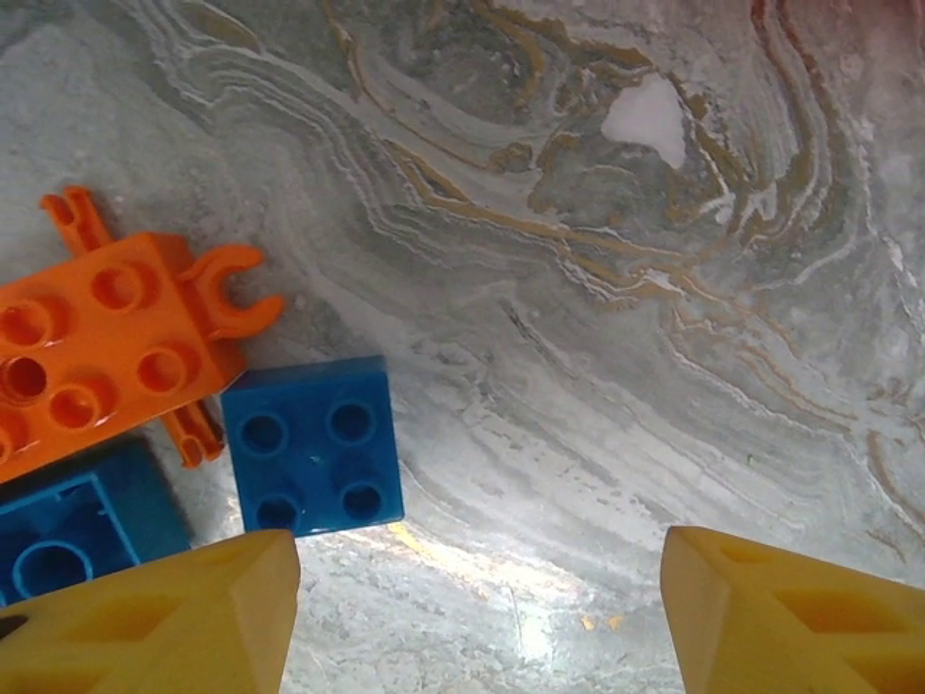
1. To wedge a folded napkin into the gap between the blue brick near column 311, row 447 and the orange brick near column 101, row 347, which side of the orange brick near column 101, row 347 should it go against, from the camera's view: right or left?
right
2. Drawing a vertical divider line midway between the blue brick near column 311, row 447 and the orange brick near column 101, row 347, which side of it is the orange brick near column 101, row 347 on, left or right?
left
